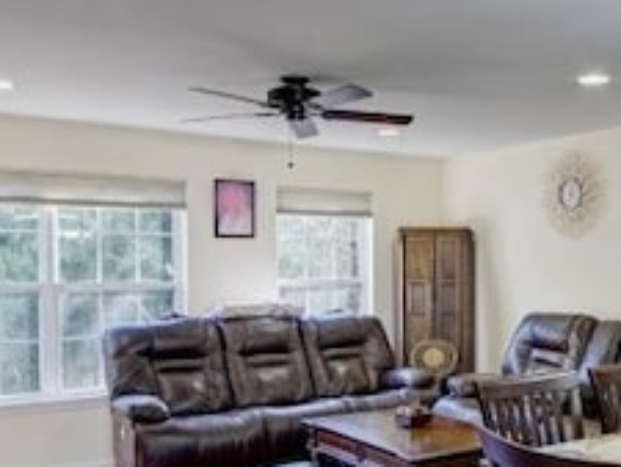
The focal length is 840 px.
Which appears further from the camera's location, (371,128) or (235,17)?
(371,128)

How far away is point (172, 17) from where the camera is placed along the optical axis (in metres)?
3.57

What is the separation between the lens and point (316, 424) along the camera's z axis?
15.6 feet

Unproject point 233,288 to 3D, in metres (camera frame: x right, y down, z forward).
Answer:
(-0.54, 0.43, 6.67)

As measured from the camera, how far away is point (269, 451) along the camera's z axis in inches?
212

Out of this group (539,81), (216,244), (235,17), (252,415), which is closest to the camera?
(235,17)

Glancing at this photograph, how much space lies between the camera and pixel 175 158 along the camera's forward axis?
21.3 ft

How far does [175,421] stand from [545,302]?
2.89 metres

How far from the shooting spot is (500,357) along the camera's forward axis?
690 cm

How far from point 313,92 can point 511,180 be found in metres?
2.79

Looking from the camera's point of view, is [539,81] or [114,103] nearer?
[539,81]

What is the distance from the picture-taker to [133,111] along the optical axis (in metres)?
5.71

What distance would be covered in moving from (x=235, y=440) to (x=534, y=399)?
2.97m

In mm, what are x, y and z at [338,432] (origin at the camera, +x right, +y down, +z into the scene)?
(159, 1060, 4519)

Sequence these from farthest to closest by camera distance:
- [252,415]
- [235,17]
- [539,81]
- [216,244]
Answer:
[216,244] → [252,415] → [539,81] → [235,17]

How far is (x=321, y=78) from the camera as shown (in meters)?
4.54

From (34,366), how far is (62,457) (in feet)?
2.09

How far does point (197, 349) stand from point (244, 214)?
1.22m

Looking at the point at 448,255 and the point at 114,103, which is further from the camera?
the point at 448,255

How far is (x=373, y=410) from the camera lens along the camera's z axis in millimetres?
5638

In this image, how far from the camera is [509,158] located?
683 cm

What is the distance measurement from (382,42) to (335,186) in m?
3.36

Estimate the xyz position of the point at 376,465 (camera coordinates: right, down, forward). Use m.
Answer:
(0.33, 1.13, 4.10)
